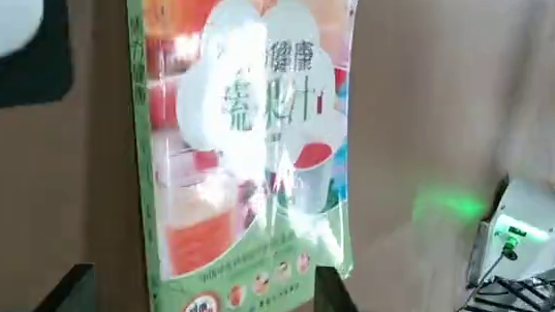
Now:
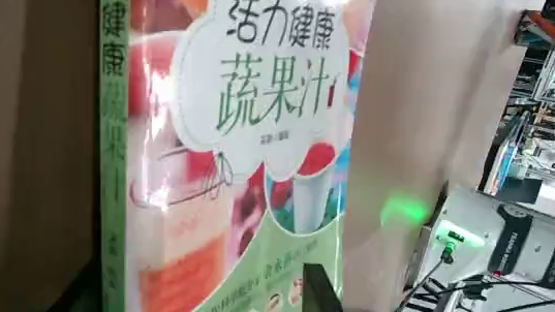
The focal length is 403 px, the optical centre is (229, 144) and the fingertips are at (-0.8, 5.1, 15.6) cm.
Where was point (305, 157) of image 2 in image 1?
[299, 154]
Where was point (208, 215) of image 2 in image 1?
[215, 195]
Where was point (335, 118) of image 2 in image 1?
[327, 121]
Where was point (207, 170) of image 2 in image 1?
[211, 164]
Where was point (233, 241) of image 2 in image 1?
[239, 216]
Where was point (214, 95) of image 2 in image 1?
[211, 112]
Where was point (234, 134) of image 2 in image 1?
[230, 138]
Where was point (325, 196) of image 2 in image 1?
[325, 185]
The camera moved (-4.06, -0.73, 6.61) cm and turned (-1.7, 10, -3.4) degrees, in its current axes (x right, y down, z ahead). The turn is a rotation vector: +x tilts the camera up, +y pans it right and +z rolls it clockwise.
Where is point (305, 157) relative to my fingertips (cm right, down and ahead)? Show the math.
In image 1: (299, 154)
Lens distortion: small
With the camera's turn undone = (299, 154) rotated by (1.7, -10, 3.4) degrees = (228, 144)
Disparity in x = 228 − 305 = -77 px
Pixels from centre = 228 − 229 = -1 px
Depth = (focal length × move right − pixels from centre × move ahead) ÷ disparity = (403 × (-4.06) − (-1) × 6.61) ÷ (-77) = (-1636.18 − (-6.61)) ÷ (-77) = -1629.57 ÷ (-77) = 21.2 cm
Right of the camera = (x − centre x) × depth ÷ focal length = (305 − 229) × 21.2 ÷ 403 = 4.0 cm
Down from the camera = (y − centre y) × depth ÷ focal length = (157 − 144) × 21.2 ÷ 403 = 0.7 cm
From the fingertips = (right, down, depth) − fingertips = (4.0, 0.7, 21.2) − (-0.8, 5.1, 15.6) = (4.8, -4.4, 5.6) cm
Between the fingers? no
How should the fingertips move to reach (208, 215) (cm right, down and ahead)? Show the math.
In image 1: (215, 195)
Lens distortion: small
With the camera's turn undone = (215, 195) rotated by (1.7, -10, 3.4) degrees = (141, 181)
Disparity in x = 141 − 208 = -67 px
Pixels from centre = 141 − 229 = -88 px
Depth = (focal length × move right − pixels from centre × move ahead) ÷ disparity = (403 × (-4.06) − (-88) × 6.61) ÷ (-67) = (-1636.18 − (-581.68)) ÷ (-67) = -1054.5 ÷ (-67) = 15.7 cm
Right of the camera = (x − centre x) × depth ÷ focal length = (208 − 229) × 15.7 ÷ 403 = -0.8 cm
Down from the camera = (y − centre y) × depth ÷ focal length = (215 − 144) × 15.7 ÷ 403 = 2.8 cm
From the fingertips = (right, down, depth) − fingertips = (-0.8, 2.8, 15.7) − (-0.8, 5.1, 15.6) = (0.0, -2.3, 0.1) cm
Between the fingers? no
